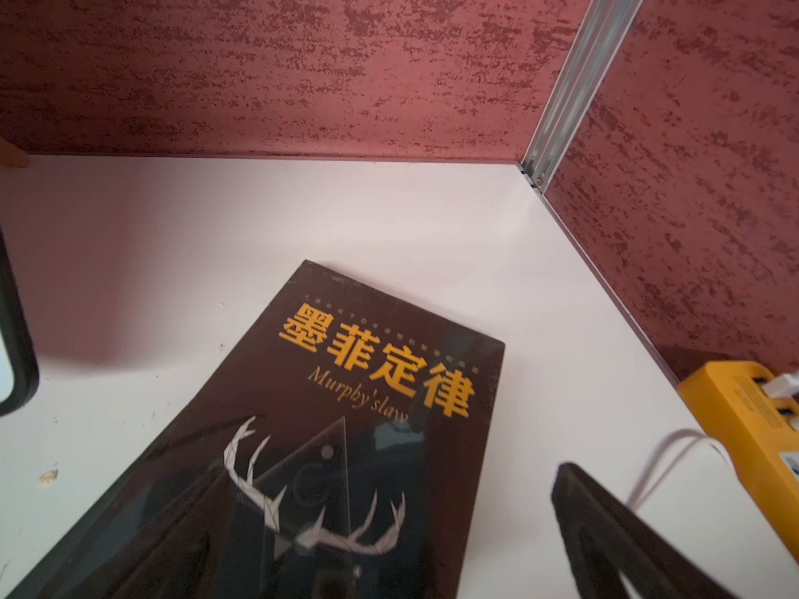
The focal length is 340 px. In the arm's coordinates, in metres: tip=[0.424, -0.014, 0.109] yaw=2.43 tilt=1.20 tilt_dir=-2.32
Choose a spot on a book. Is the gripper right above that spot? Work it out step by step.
Book: at (382, 363)
Going straight down, the gripper lands at: (375, 534)
Offset right in the picture: about 0.001 m
Offset up in the picture: about 0.080 m
Picture right, in the arm's axes = (cos(yaw), sin(yaw)) = (cos(2.43), sin(2.43)) = (-0.757, 0.653)
Picture up, in the arm's axes = (-sin(yaw), cos(yaw)) = (-0.653, -0.757)
Move = offset right * picture right + offset up * picture up = 0.001 * (-0.757, 0.653) + 0.080 * (-0.653, -0.757) = (-0.053, -0.060) m
Goal = tip + move = (0.424, -0.014) + (-0.053, -0.060) = (0.371, -0.074) m
Distance to move = sqrt((-0.053)^2 + (-0.060)^2) = 0.080 m
Lined up (within 0.02 m)? 0.080 >= 0.02, so no
